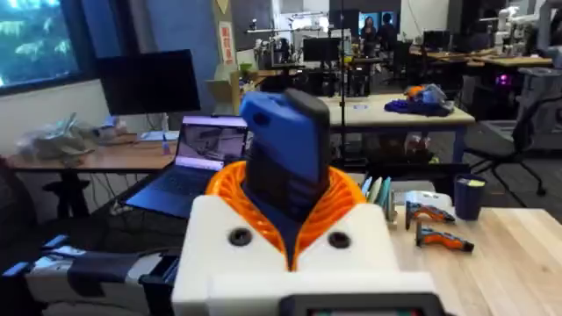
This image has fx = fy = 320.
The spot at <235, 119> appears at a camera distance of 1.1 metres.
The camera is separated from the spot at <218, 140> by 1.1 metres.
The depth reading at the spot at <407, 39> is 5.9 metres.
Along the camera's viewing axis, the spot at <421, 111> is 2.4 metres out.
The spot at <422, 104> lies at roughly 2.4 metres from the camera.
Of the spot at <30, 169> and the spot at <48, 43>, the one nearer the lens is the spot at <30, 169>.
